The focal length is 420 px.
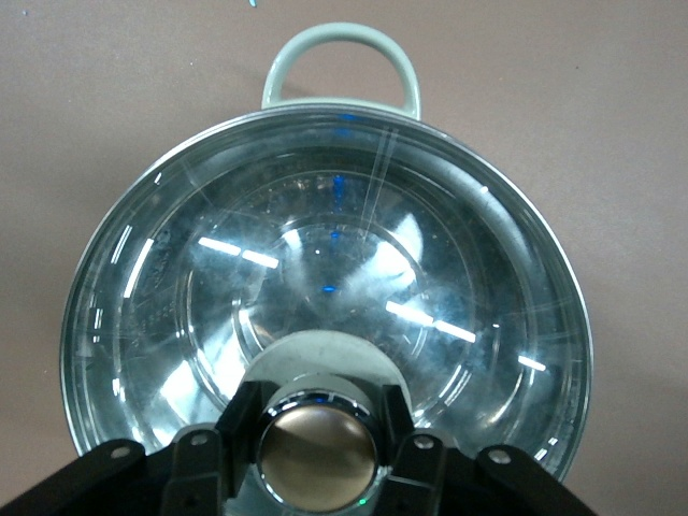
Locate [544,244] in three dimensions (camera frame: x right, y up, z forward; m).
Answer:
(0.090, 0.008, 0.189)

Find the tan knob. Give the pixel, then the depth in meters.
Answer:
(318,453), 0.134 meters

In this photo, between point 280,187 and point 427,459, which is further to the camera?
point 280,187

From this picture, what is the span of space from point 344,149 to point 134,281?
0.398 feet

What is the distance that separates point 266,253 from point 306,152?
3.74 inches

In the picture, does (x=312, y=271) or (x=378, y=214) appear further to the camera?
(x=312, y=271)

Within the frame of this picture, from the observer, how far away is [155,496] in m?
0.10

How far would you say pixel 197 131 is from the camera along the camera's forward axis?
300 mm

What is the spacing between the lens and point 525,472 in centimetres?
10.2

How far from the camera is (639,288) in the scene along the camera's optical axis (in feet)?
1.04

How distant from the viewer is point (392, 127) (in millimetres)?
180

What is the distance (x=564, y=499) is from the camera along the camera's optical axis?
9.3 centimetres

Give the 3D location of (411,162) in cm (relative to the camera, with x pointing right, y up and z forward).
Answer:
(2.9, 4.6, 19.2)

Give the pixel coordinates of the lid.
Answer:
[323,270]

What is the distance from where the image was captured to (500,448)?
11.0cm

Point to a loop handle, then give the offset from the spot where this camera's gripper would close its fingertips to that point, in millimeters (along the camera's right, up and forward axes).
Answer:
(340, 62), offset (5, 203, 128)

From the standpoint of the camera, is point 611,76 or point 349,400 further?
point 611,76

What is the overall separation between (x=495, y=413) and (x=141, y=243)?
0.20m

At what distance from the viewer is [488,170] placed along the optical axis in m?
0.18

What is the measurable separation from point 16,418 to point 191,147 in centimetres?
31.3
